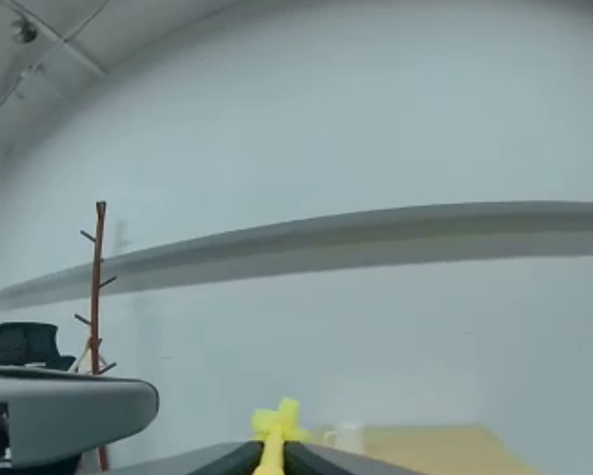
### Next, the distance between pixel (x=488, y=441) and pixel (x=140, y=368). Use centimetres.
144cm

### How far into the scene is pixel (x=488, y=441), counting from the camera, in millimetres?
562mm

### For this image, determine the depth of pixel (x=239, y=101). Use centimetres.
121cm

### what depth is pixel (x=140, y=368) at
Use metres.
1.09m

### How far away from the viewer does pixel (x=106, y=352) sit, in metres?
1.18m

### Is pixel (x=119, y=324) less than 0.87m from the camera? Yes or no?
no

